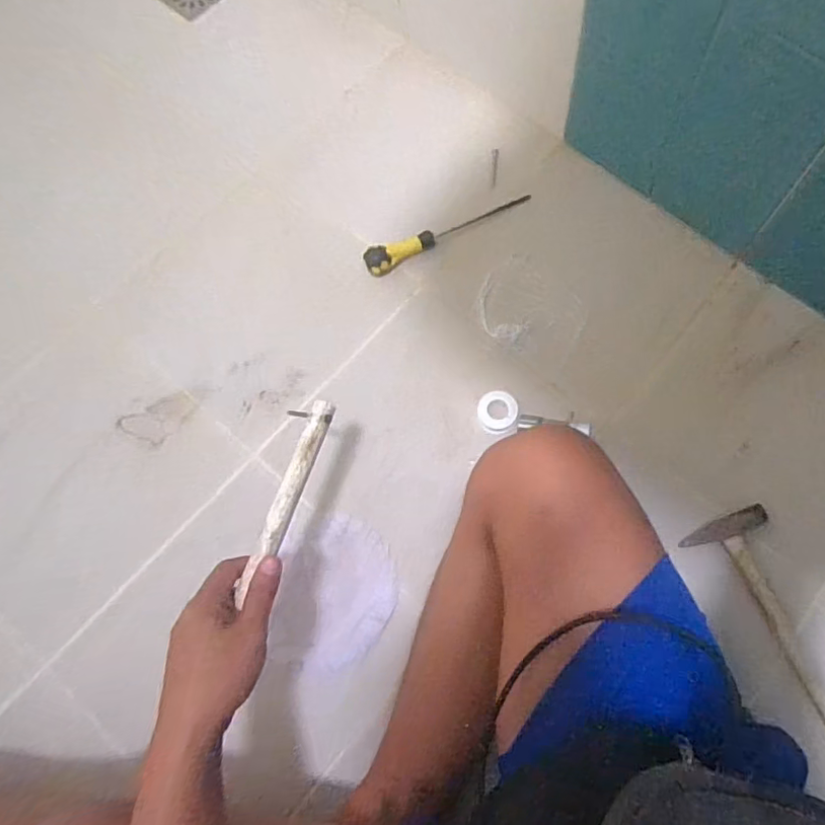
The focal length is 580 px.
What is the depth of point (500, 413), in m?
0.685
